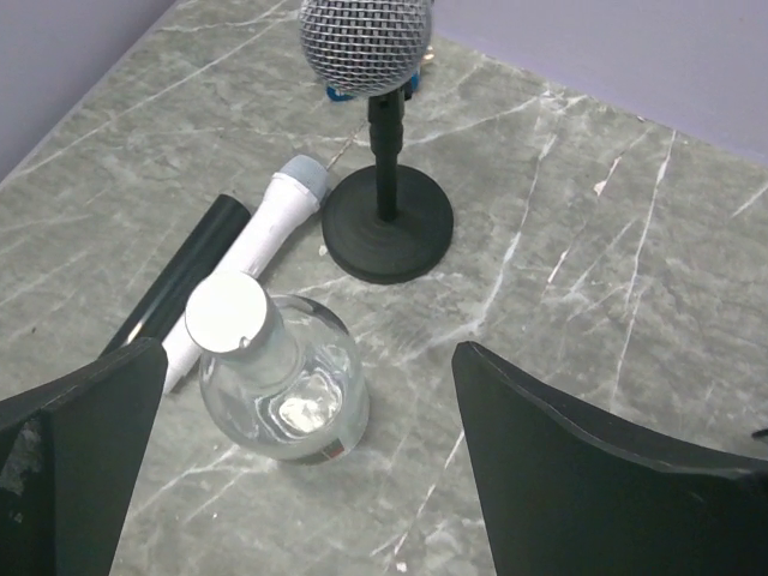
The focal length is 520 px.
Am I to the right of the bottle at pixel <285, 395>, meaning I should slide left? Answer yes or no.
Yes.
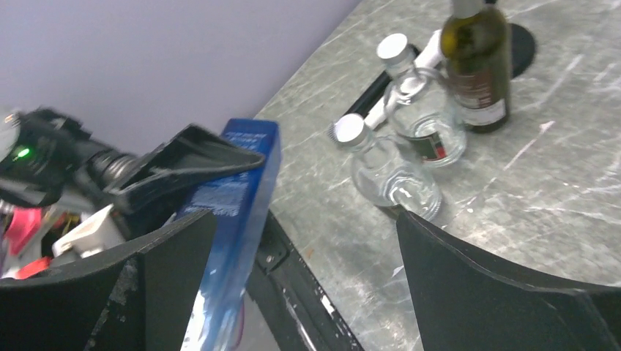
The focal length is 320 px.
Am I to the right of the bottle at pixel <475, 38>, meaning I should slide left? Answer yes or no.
No.
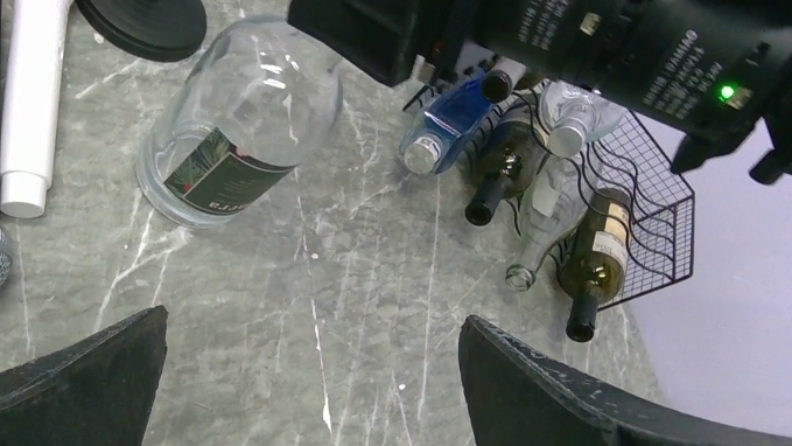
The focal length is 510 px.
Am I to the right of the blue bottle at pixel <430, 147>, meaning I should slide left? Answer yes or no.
No.
